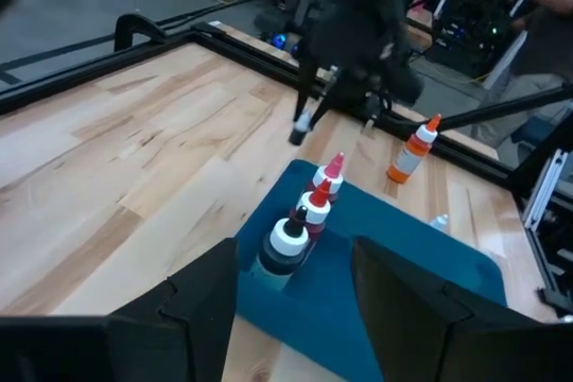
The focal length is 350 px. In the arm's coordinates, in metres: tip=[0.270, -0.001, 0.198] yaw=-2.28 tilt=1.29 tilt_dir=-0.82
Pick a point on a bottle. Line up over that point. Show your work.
Bottle: at (298, 125)
Going straight down, the gripper lands: below the picture
Offset right in the picture: about 0.058 m
Offset up in the picture: about 0.293 m
Picture right, in the arm's axes = (cos(yaw), sin(yaw)) = (cos(-2.28), sin(-2.28)) = (-0.651, -0.759)
Picture up, in the arm's axes = (-sin(yaw), cos(yaw)) = (0.759, -0.651)
Move = offset right * picture right + offset up * picture up = 0.058 * (-0.651, -0.759) + 0.293 * (0.759, -0.651) = (0.185, -0.235) m
Goal = tip + move = (0.270, -0.001) + (0.185, -0.235) = (0.455, -0.236) m
Distance to move = sqrt(0.185^2 + (-0.235)^2) = 0.299 m
Lined up already (within 0.02 m)? 0.299 >= 0.02, so no
